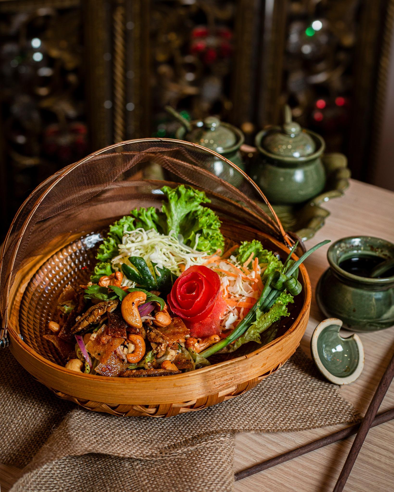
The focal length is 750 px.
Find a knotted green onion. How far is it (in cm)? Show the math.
Location: (268, 296)
Edge pixels: (207, 358), (326, 239)
Span in the image = sqrt((326 - 207)**2 + (358 - 239)**2) = 168 px
Physical span ~ 15.3 cm
Depth = focal length * physical span / span in the image = 750 * 15.3 / 168 = 68.3 cm
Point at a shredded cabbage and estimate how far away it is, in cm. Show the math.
Location: (155, 252)
Edge pixels: (118, 248), (206, 255)
Span in the image = sqrt((206 - 118)**2 + (255 - 248)**2) = 88 px
Physical span ~ 9.0 cm
Depth = focal length * physical span / span in the image = 750 * 9.0 / 88 = 76.7 cm
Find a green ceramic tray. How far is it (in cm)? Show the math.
Location: (312, 207)
Edge pixels: (292, 231), (347, 159)
Span in the image = sqrt((347 - 292)**2 + (231 - 159)**2) = 91 px
Physical span ~ 10.8 cm
Depth = focal length * physical span / span in the image = 750 * 10.8 / 91 = 89.0 cm
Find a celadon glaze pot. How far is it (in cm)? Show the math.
Location: (289, 162)
Edge pixels: (285, 106), (292, 203)
Span in the image = sqrt((292 - 285)**2 + (203 - 106)**2) = 97 px
Physical span ~ 11.6 cm
Depth = focal length * physical span / span in the image = 750 * 11.6 / 97 = 89.7 cm
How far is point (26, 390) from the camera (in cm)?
67.8
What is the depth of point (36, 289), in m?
0.732
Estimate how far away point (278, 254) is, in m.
0.752
